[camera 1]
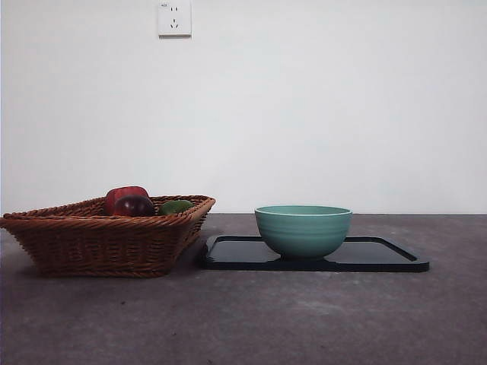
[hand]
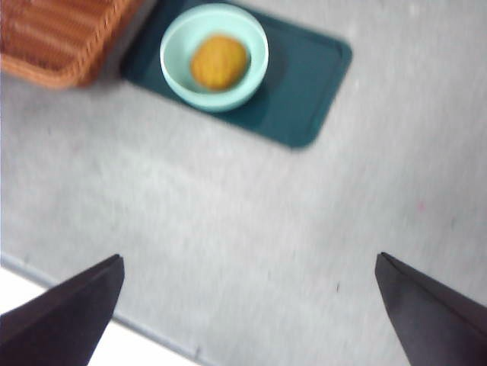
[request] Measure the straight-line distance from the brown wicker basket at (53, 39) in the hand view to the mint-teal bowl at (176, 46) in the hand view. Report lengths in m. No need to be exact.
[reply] around 0.18 metres
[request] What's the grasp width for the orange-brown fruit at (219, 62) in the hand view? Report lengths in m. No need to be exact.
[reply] around 0.06 metres
